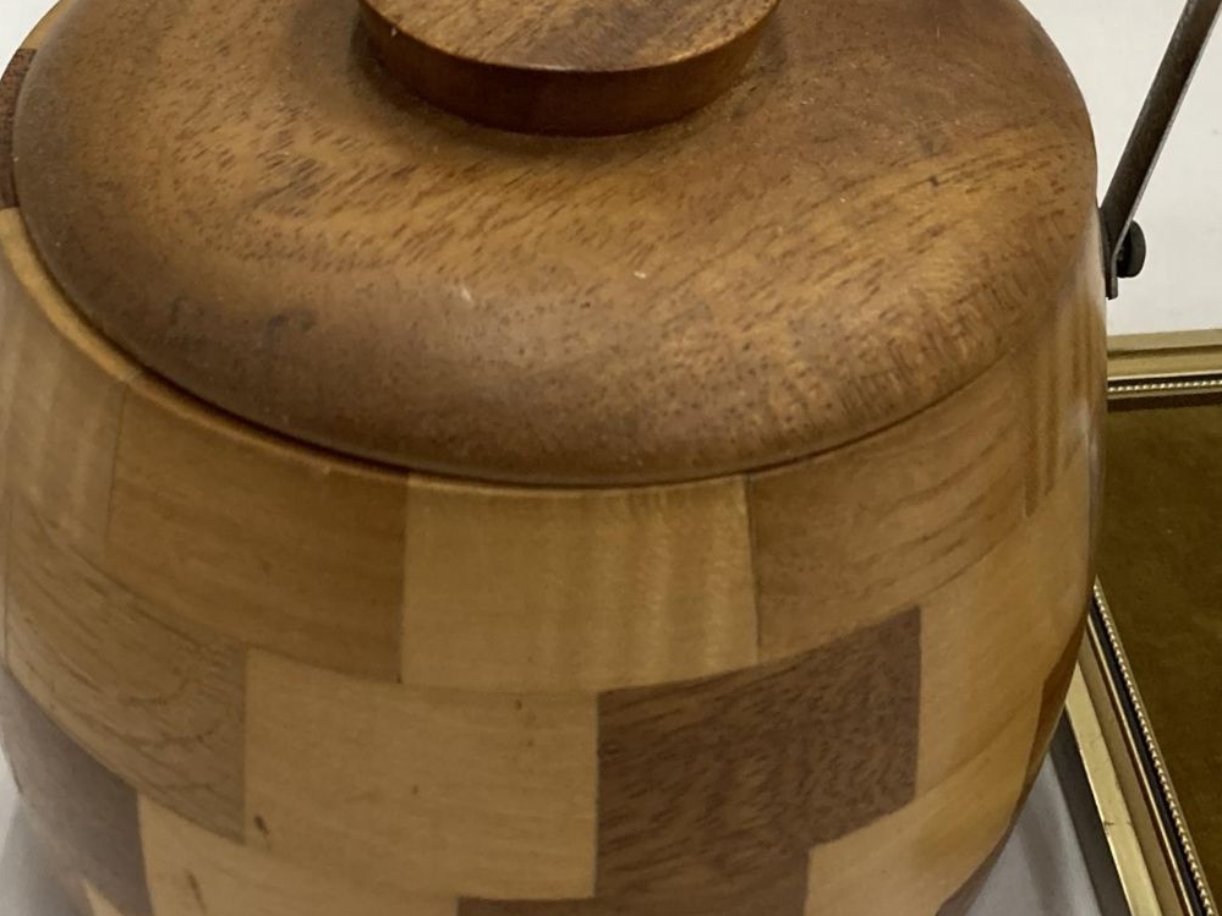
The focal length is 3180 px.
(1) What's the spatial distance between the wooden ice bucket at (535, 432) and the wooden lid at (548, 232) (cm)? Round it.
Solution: 3 centimetres
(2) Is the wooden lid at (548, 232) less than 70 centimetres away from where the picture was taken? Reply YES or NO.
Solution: YES
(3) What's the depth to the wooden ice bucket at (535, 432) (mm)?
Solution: 467 millimetres
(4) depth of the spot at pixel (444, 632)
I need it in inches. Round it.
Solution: 19 inches
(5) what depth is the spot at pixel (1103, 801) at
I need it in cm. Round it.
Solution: 63 centimetres
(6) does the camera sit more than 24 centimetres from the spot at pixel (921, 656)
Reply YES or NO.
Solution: YES
